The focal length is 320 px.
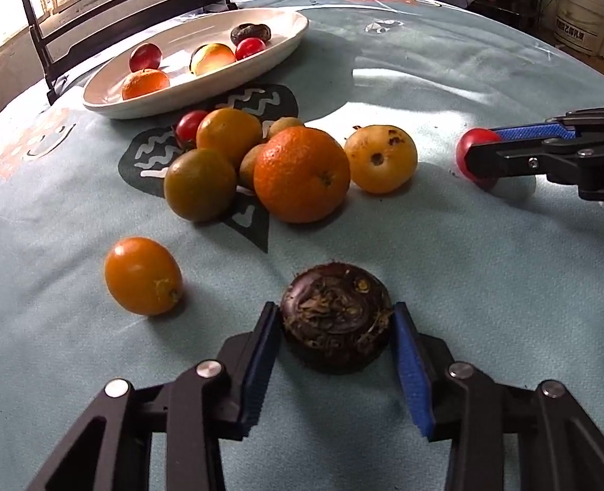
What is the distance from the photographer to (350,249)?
0.484 feet

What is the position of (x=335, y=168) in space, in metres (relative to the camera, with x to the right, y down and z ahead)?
(0.015, -0.034, 0.138)

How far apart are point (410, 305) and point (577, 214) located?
4.64 inches

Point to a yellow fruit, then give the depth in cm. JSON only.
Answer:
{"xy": [380, 157], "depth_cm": 14.8}

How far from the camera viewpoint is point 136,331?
136 mm

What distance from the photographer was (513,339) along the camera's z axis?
4.25 inches

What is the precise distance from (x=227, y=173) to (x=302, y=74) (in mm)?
157

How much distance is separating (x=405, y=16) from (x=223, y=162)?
0.358m

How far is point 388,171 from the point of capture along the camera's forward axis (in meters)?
0.149

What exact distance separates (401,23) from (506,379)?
380mm

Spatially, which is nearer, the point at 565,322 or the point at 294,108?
the point at 565,322

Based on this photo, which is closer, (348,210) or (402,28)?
(348,210)

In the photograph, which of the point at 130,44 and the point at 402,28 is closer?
the point at 402,28

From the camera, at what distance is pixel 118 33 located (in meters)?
0.403

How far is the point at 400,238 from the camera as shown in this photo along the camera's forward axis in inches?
5.78

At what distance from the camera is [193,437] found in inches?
2.21

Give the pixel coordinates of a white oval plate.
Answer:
[281, 38]

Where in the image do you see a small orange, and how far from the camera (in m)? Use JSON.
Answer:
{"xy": [142, 274], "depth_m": 0.122}

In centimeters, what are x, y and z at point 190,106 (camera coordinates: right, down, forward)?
(-9.9, -11.8, 24.6)

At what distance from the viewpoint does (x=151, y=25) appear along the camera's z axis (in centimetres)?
42.8
